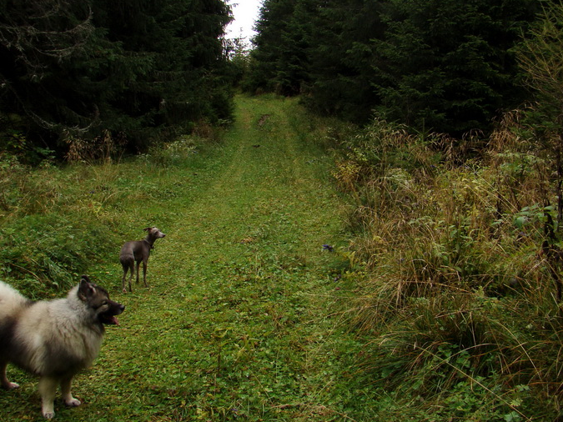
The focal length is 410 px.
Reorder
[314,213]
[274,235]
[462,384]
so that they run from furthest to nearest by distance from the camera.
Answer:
[314,213], [274,235], [462,384]

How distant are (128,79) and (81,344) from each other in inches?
498

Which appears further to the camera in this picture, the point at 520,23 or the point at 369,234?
the point at 520,23

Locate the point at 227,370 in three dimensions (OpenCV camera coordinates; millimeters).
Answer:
(-528, 1551, 4036)

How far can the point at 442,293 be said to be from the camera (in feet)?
13.6

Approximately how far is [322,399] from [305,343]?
892 millimetres

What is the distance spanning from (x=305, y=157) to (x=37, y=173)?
1035cm

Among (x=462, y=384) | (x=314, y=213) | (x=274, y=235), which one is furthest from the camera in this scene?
(x=314, y=213)

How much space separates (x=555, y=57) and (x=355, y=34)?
417 inches

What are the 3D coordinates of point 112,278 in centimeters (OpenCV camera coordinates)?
(-261, 104, 636)

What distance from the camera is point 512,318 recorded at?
3.40 m

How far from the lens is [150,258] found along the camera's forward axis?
7.38 meters

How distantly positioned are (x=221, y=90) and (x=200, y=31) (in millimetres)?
4478

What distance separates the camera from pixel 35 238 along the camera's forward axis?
243 inches

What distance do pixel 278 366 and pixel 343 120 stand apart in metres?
19.4

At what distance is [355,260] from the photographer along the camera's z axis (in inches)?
234

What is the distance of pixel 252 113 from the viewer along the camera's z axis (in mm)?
30744

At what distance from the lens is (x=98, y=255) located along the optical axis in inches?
277

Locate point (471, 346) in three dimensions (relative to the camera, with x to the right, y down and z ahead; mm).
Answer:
(1524, 1084, 3323)

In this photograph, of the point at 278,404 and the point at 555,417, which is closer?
the point at 555,417

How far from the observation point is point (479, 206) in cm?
517

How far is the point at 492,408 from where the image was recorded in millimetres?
2798
